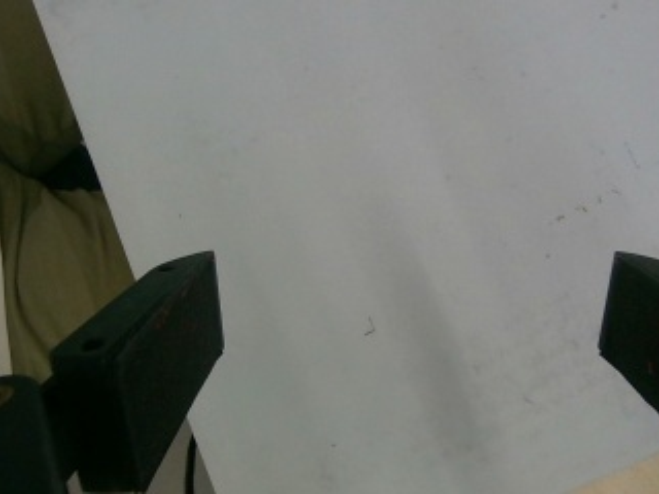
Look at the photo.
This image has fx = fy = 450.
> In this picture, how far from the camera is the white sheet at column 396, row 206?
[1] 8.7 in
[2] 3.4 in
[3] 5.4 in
1
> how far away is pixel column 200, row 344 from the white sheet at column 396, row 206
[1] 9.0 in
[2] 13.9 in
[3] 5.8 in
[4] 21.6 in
3
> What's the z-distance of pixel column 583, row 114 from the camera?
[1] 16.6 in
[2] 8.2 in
2
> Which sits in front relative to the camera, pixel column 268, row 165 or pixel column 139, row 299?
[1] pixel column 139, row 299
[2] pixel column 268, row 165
1
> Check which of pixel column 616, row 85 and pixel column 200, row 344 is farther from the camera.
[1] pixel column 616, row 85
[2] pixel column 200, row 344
1
